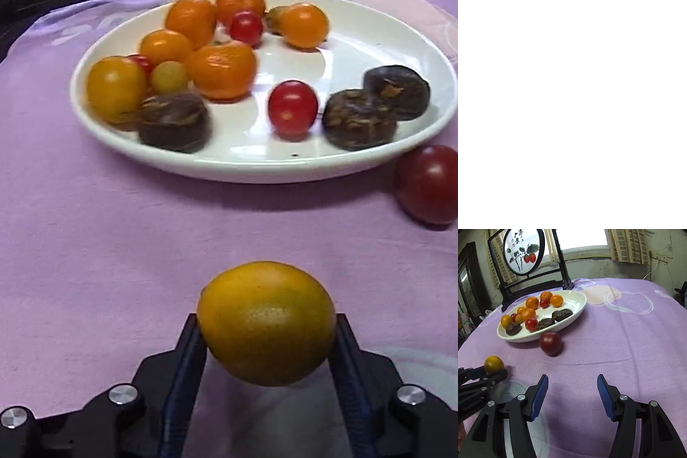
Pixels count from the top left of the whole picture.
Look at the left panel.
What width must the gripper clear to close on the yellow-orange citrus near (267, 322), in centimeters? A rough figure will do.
My estimate is 4 centimeters.
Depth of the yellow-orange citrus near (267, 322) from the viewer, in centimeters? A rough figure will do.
That's 10 centimeters.
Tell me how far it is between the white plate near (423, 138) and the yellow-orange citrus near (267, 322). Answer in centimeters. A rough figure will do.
12 centimeters or so.
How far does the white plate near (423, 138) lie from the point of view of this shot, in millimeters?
About 158 millimeters.
